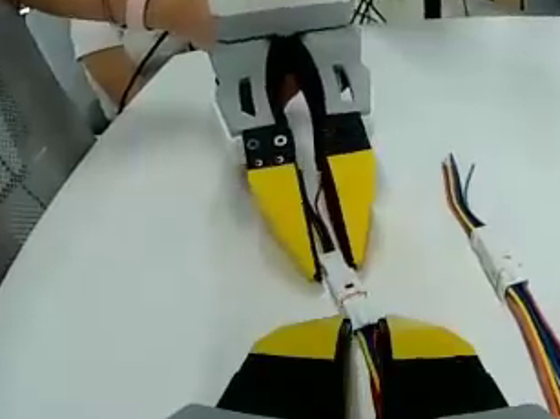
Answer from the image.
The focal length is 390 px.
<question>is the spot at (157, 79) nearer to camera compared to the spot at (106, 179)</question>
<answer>No</answer>
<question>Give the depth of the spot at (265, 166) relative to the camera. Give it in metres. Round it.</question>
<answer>Approximately 0.16 m</answer>
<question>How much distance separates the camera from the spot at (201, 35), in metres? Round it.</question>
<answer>Approximately 0.25 m</answer>
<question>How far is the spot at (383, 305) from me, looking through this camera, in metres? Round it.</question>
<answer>Approximately 0.14 m</answer>
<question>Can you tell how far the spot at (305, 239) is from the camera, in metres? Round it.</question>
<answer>Approximately 0.15 m</answer>
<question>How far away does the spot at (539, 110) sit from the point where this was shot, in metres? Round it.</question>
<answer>Approximately 0.23 m</answer>
